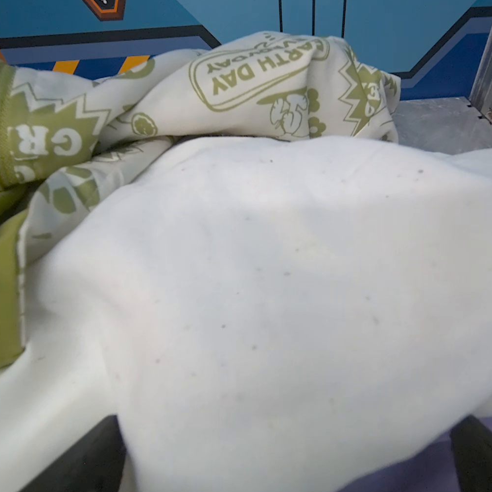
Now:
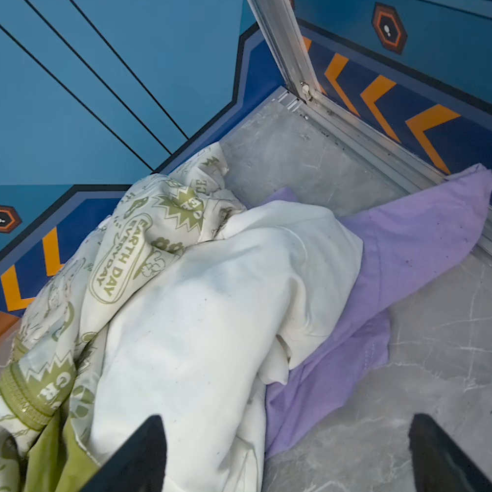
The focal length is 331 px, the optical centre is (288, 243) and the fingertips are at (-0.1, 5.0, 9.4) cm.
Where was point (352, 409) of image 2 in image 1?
out of view
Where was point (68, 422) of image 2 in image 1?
[27, 209]
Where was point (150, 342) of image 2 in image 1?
[264, 176]
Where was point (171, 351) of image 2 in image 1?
[300, 214]
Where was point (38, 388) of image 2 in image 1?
[19, 120]
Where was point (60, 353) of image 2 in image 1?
[93, 101]
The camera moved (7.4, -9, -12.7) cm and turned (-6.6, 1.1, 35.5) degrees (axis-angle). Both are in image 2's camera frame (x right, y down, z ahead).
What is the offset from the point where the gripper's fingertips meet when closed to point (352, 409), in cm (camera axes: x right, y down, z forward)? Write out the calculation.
In image 1: out of view, so can't triangulate
Depth ≈ 27.0 cm
Right of the camera ≈ 5.2 cm
Down from the camera ≈ 12.8 cm
Offset = (right, down, depth) − fingertips = (5.2, 12.8, 27.0) − (-0.1, 5.0, 9.4) = (5.3, 7.8, 17.6) cm
Would closing now pinch that exact spot? no
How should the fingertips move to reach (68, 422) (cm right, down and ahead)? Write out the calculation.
In image 1: (27, 209)
Lens distortion: small, but non-square pixels can throw off triangulation
Depth ≈ 22.4 cm
Right of the camera ≈ -14.9 cm
Down from the camera ≈ 11.4 cm
Offset = (right, down, depth) − fingertips = (-14.9, 11.4, 22.4) − (-0.1, 5.0, 9.4) = (-14.8, 6.4, 13.0) cm
Would closing now pinch that exact spot? no
